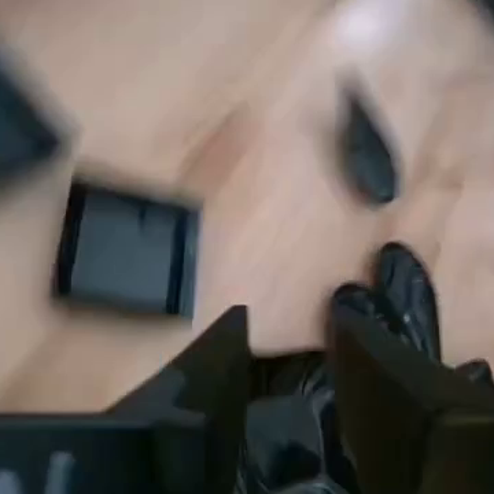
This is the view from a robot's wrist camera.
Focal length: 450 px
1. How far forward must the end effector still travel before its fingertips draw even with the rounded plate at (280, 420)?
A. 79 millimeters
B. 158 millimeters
A
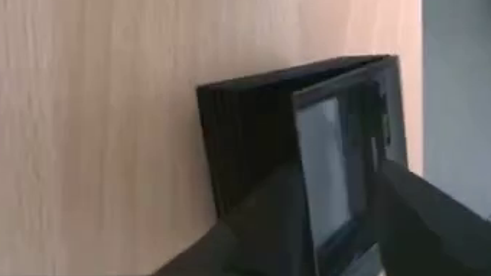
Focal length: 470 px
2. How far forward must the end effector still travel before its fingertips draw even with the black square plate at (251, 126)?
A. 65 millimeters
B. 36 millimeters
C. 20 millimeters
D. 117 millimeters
C
